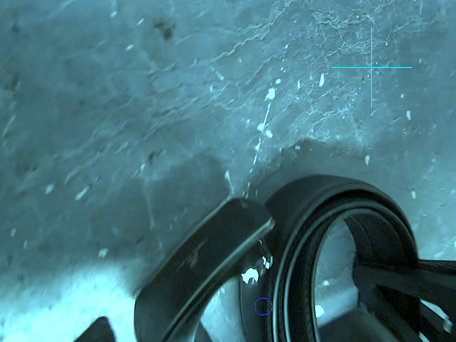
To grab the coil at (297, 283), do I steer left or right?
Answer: right
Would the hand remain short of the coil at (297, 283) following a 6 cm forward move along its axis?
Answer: No
